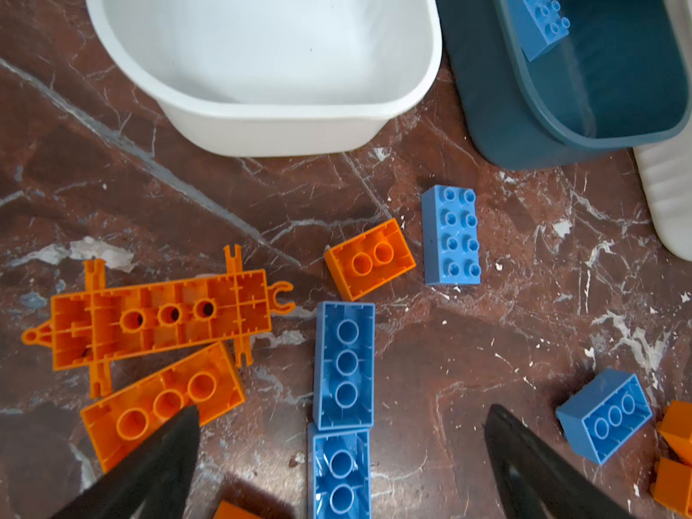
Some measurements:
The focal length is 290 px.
How do I reposition the tool tip sideways and up or down so it's aimed at the small orange plastic brick seen at x=373, y=258, in cm? Right 2.2cm, then up 0.7cm.
How far ahead of your fingertips is the white tub seen at x=269, y=78, counting only the way the gripper faces, in cm? 16.7cm.
Is the white tub seen at x=269, y=78 leftward or rightward of the gripper? Left.
What's the horizontal offset of the blue brick seen at x=607, y=411 from the tool tip in this view, in cm? Right 19.4cm.
What's the distance from my viewpoint to the small orange plastic brick seen at x=373, y=258, in cm? 18.1cm.
How far is the blue brick seen at x=607, y=411 in front of your fingers, counting only the direction they point, in cm? 7.8cm.
